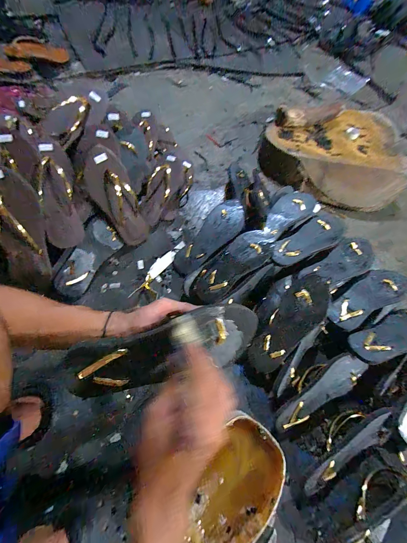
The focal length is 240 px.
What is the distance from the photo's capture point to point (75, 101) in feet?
1.69

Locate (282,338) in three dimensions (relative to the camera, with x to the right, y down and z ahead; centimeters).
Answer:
(17.2, 14.6, 51.7)

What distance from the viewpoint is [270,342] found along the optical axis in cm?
51.9

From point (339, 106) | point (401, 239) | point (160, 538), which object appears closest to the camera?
point (160, 538)

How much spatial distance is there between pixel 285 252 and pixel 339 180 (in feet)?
1.18

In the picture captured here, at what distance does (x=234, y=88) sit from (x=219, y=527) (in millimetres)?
1455

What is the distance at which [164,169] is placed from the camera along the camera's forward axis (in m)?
0.68

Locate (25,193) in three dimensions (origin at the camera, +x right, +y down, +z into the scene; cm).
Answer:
(-35.0, -15.4, 46.8)

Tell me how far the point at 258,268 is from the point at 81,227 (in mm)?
427

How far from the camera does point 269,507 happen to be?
14.51 inches

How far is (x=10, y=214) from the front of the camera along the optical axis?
1.465 ft

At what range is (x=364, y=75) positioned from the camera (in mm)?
1127

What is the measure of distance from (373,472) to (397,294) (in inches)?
14.67

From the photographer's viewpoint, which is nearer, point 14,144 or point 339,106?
point 14,144

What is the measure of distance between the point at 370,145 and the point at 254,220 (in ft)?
1.77

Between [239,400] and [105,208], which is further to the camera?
[105,208]

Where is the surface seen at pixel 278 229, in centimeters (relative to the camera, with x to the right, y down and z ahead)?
(19.6, -10.8, 61.9)

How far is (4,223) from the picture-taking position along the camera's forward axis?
0.45m

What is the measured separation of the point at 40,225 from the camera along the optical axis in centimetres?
50.0

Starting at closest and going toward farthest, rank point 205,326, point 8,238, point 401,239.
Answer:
point 205,326 < point 8,238 < point 401,239

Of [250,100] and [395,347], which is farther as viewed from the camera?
[250,100]

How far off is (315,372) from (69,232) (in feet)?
2.03

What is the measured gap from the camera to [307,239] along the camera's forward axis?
2.018ft
